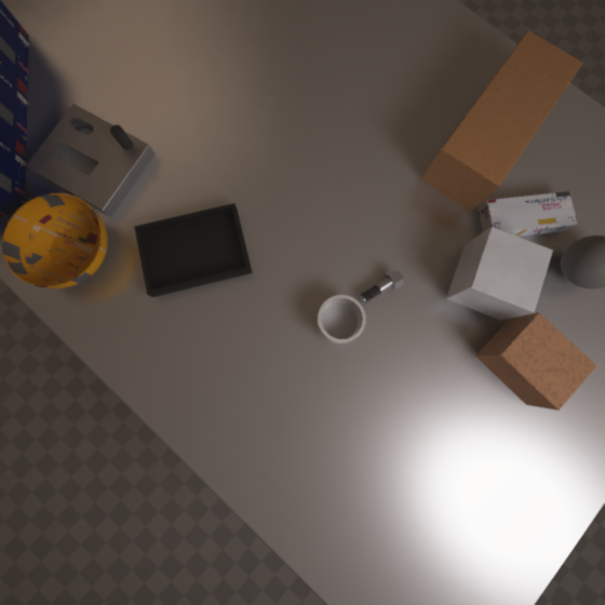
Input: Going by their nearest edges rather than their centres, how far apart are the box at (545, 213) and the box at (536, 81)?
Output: 0.4 cm.
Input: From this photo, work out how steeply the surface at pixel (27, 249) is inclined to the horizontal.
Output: 54°.
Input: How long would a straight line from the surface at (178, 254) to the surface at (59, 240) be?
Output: 13.5 cm.
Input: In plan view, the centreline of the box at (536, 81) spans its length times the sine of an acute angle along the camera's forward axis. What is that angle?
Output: 54°.
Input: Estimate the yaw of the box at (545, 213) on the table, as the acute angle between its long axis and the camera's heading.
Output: 79°.
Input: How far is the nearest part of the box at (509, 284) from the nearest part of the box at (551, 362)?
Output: 0.6 cm.
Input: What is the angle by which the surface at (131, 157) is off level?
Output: 1°.
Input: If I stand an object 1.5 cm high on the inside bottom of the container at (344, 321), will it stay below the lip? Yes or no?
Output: Yes.
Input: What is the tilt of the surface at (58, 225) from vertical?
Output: 51°.
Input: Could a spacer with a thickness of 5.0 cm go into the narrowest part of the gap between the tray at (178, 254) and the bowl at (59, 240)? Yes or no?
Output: No.
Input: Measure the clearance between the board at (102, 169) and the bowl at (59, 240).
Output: 0.8 cm.
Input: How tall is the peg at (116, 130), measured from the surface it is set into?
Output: 2.6 cm.
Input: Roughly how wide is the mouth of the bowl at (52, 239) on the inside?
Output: 9.8 cm.
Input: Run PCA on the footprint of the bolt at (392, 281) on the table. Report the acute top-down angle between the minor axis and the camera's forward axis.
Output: 33°.
